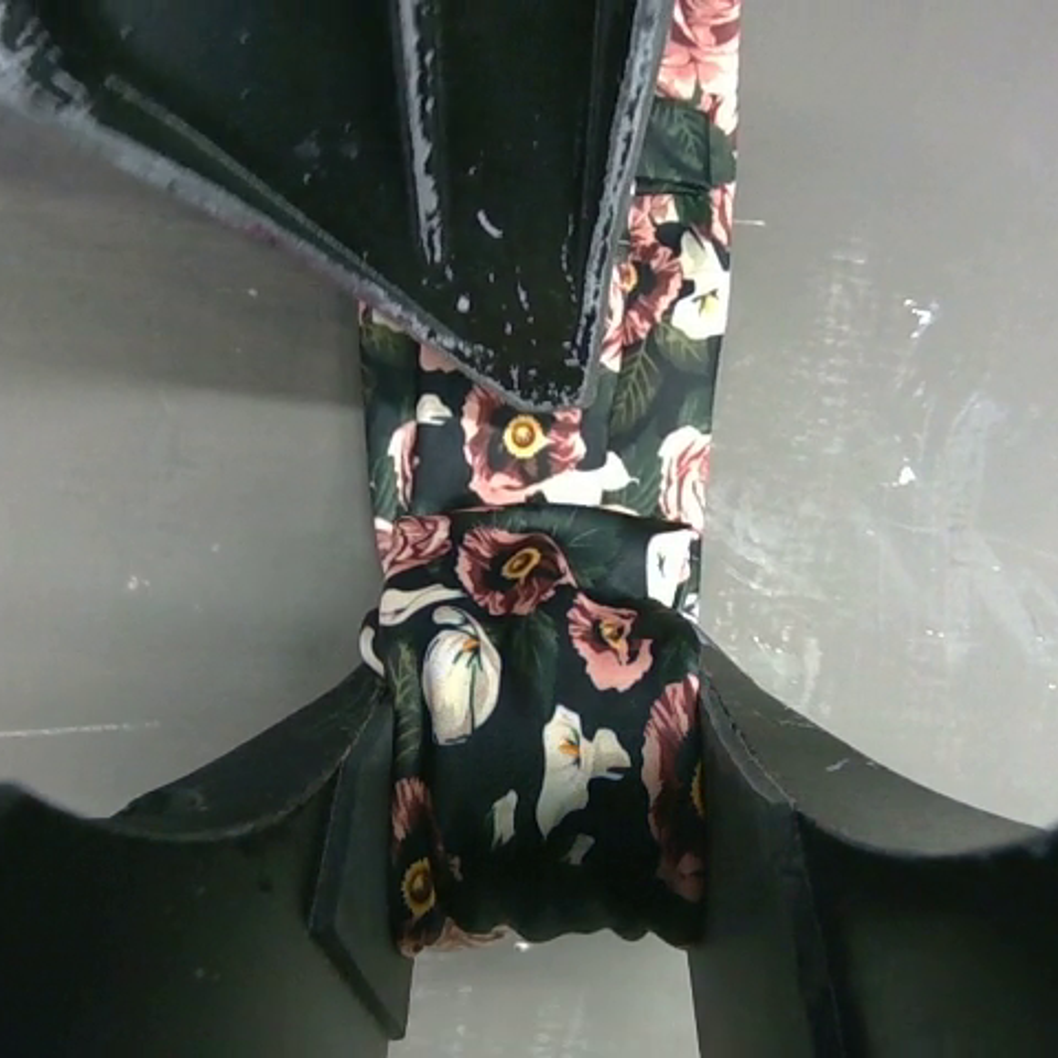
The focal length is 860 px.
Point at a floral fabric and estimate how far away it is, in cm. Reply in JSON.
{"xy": [530, 638], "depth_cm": 10.9}
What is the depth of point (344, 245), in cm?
10.4
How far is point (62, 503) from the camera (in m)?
0.147
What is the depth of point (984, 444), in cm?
15.7
